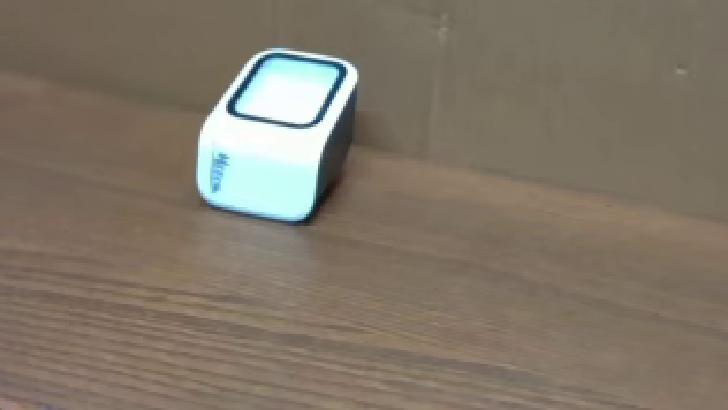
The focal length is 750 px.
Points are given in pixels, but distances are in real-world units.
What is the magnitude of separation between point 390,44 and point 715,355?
0.35 metres

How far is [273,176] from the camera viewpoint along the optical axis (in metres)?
0.52

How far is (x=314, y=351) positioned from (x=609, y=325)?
178 mm

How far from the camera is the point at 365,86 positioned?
2.118 feet

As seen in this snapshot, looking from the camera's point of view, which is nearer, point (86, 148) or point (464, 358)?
point (464, 358)

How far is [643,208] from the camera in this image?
0.59 m

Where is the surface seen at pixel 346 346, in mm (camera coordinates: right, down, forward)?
(-8, 77, 415)

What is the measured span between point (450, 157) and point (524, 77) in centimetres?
9.7

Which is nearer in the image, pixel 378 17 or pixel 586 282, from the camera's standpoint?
pixel 586 282

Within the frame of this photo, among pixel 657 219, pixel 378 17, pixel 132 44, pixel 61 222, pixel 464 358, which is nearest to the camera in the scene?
pixel 464 358

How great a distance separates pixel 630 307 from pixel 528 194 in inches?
6.22

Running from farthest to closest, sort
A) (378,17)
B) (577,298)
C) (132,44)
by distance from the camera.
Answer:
(132,44) > (378,17) > (577,298)

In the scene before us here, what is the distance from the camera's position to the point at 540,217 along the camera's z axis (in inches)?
22.30

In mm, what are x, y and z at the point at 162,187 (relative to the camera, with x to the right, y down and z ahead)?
(-148, -13, 569)

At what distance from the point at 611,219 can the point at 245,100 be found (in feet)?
0.96

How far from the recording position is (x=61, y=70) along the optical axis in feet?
2.52

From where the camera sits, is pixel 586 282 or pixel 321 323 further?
pixel 586 282

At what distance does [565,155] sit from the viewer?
603mm

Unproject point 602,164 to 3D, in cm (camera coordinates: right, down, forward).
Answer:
(19.5, -3.3, 59.4)

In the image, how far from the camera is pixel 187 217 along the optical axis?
531 millimetres

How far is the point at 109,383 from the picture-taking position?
0.38m

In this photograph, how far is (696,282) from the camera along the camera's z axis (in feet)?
1.63
